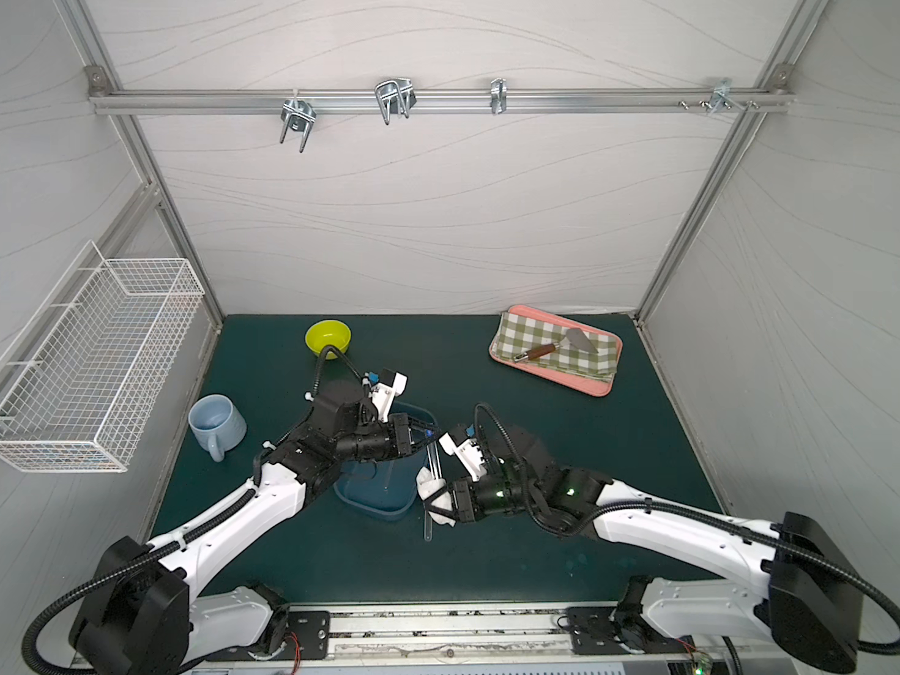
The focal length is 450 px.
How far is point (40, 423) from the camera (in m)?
0.635
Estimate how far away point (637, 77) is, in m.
0.820
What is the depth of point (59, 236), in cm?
71.2
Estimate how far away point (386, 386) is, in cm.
73.3
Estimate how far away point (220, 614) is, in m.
0.543
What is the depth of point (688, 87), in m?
0.831
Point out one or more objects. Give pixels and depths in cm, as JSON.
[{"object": "aluminium top rail", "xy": [100, 102], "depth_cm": 78.8}, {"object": "green checkered cloth", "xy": [540, 338], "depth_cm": 118.5}, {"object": "aluminium base rail", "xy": [382, 631], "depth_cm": 76.4}, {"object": "pink tray", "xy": [585, 359], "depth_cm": 114.2}, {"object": "white wire basket", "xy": [72, 390], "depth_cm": 68.9}, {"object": "metal clamp hook", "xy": [393, 97], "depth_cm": 78.4}]
